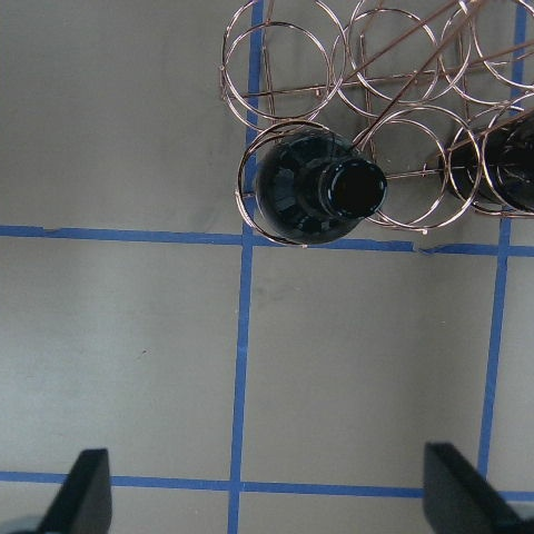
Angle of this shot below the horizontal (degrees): 83
